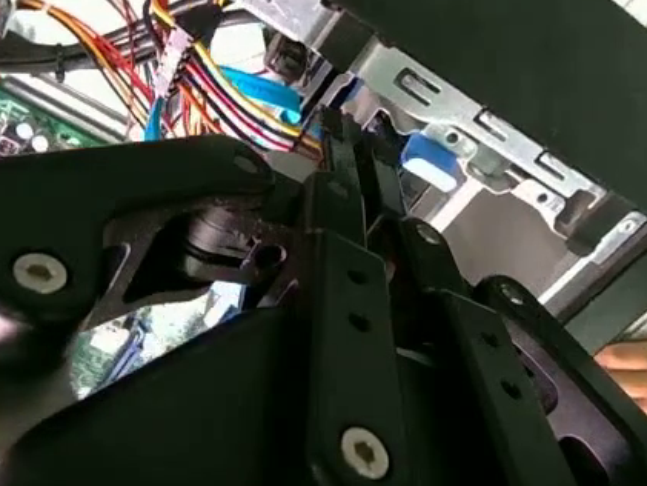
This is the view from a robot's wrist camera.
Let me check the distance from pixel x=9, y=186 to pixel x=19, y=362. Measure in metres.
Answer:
0.023 metres
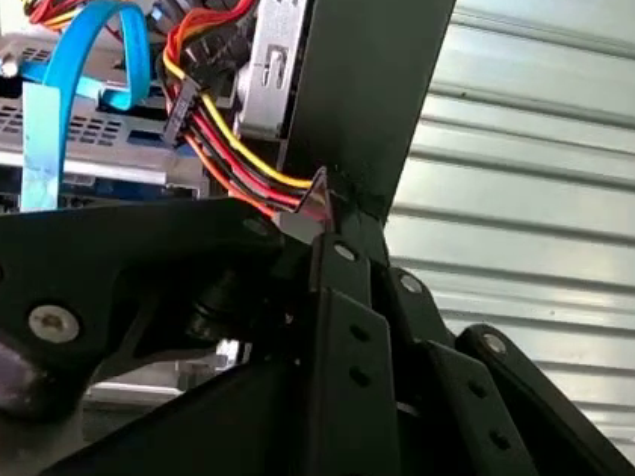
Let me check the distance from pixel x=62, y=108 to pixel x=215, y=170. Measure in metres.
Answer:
0.050 metres
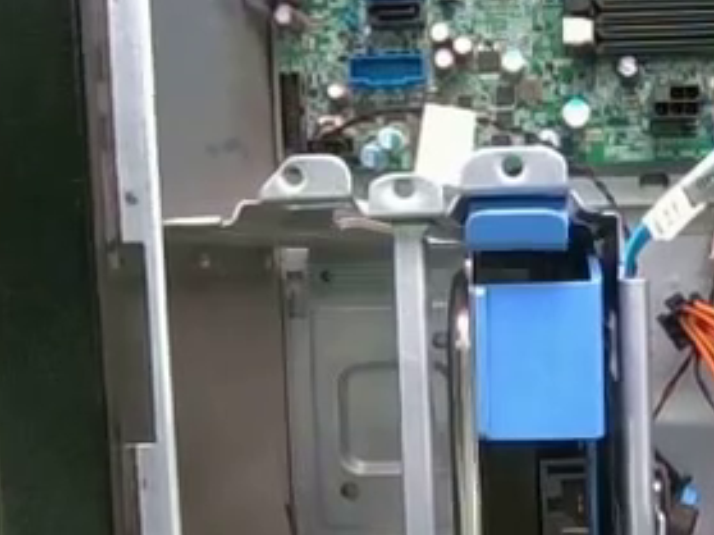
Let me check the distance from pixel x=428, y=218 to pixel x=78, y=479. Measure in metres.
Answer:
0.069 metres
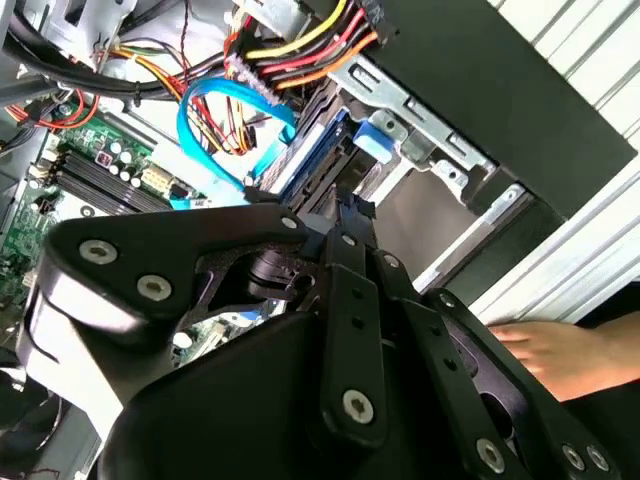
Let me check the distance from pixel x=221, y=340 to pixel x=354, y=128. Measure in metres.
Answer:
0.298 metres
